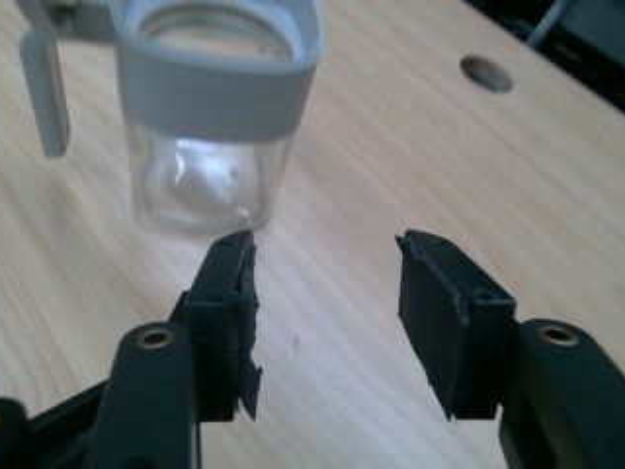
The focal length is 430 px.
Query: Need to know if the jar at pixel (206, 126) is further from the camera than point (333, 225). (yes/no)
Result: No
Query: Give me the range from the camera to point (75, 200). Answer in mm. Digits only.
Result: 208
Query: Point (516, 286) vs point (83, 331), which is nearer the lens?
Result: point (83, 331)
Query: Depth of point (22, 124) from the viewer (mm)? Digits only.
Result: 224
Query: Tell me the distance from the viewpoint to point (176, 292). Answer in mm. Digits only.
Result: 197
